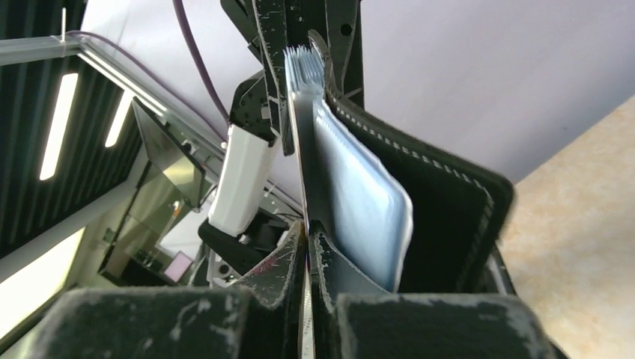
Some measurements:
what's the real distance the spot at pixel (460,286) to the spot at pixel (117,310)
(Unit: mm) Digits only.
79
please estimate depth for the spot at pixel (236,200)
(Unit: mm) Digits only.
434
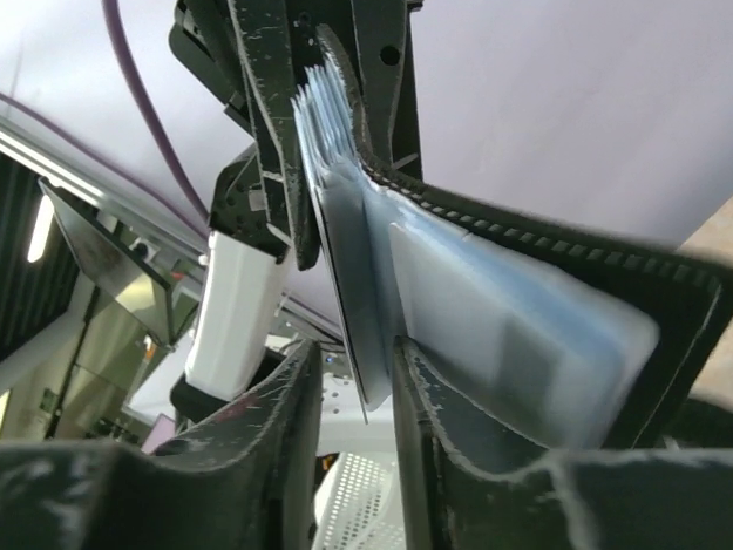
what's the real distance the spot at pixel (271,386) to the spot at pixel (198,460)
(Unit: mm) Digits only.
39
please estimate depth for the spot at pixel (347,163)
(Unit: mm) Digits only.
139
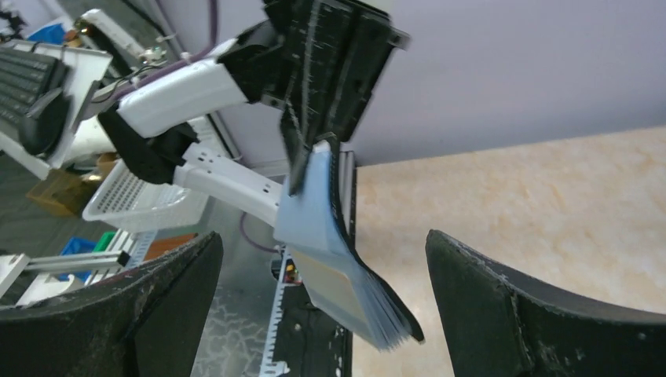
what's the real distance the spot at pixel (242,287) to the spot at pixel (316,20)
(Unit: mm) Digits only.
543
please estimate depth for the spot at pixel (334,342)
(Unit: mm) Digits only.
532
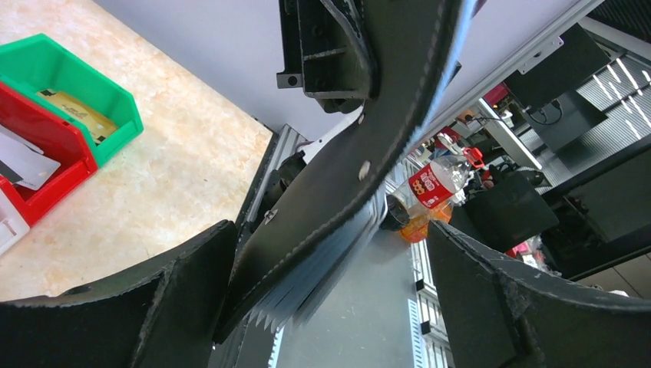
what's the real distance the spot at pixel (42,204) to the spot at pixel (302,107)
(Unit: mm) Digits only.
636
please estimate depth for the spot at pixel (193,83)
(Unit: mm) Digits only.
789
